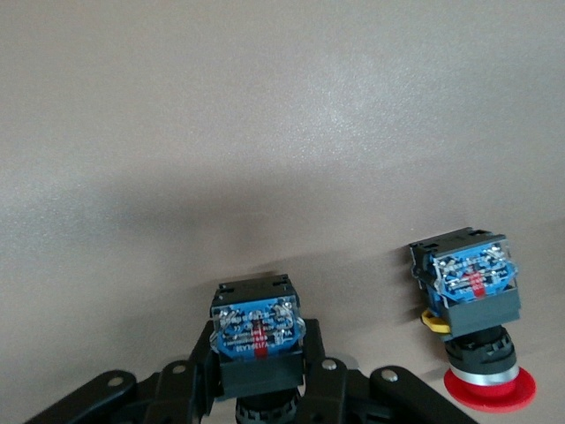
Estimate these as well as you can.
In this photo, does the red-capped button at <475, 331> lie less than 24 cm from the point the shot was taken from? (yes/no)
yes

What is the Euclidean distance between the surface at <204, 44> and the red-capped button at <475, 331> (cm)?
17.7

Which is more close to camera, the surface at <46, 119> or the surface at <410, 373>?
surface at <410, 373>

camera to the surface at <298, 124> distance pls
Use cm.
16.0

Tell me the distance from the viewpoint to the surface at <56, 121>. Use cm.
15.6

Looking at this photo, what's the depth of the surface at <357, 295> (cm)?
17.3

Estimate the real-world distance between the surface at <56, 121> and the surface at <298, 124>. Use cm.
11.2

